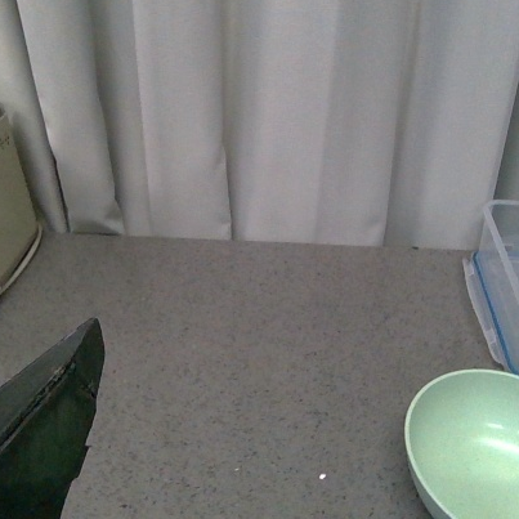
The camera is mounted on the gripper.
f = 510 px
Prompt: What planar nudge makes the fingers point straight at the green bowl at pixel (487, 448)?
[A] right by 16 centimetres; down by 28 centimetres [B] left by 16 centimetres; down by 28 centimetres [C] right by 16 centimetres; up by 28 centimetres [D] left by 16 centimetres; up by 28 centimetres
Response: A

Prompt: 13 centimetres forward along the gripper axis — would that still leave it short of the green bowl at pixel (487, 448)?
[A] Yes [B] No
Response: A

